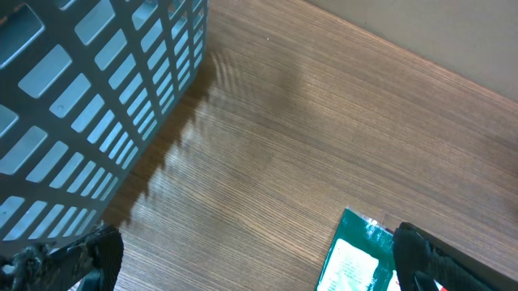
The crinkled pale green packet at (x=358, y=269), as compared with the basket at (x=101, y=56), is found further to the right in the image.
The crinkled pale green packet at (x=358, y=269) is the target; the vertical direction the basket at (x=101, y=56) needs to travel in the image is down.
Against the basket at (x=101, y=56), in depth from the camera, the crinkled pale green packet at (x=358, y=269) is farther.
